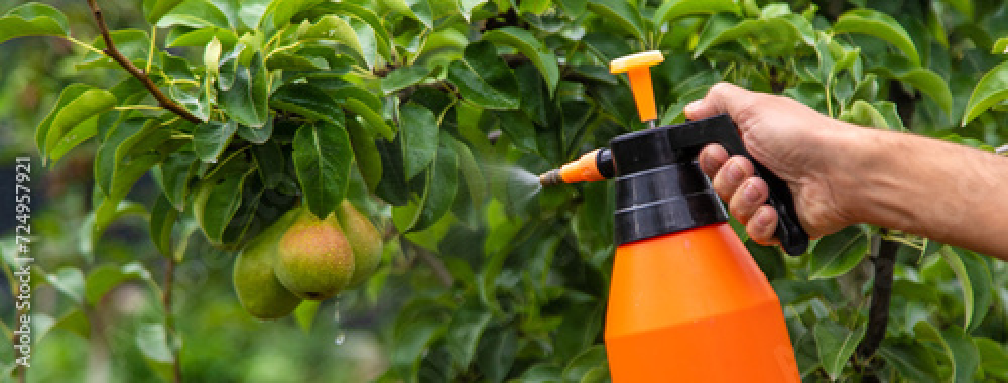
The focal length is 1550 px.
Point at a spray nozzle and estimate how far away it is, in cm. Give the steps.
Position in the image: (581, 170)
Edges: (539, 182), (611, 160)
Size in the image = sqrt((611 - 539)^2 + (182 - 160)^2) = 75 px
Actual size: about 4.6 cm
Distance = focal length * actual size / size in the image = 1550 * 4.6 / 75 = 95.1 cm
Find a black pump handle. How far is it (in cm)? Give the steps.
Position in the image: (736, 148)
Edges: (694, 121), (807, 246)
Size in the image = sqrt((807 - 694)^2 + (246 - 121)^2) = 169 px
Actual size: about 9.8 cm
Distance = focal length * actual size / size in the image = 1550 * 9.8 / 169 = 89.9 cm
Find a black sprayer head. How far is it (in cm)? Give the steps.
Position in the image: (682, 182)
Edges: (615, 168), (793, 206)
Size in the image = sqrt((793 - 615)^2 + (206 - 168)^2) = 182 px
Actual size: about 10.4 cm
Distance = focal length * actual size / size in the image = 1550 * 10.4 / 182 = 88.6 cm
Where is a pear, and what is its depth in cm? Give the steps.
Position in the image: (263, 275)
Edges: (261, 317), (281, 216)
Size in the image = sqrt((281 - 261)^2 + (317 - 216)^2) = 103 px
Actual size: about 7.4 cm
Distance = focal length * actual size / size in the image = 1550 * 7.4 / 103 = 111.4 cm
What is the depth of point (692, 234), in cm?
88.0
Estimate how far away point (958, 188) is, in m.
0.897
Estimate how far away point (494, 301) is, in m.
1.277
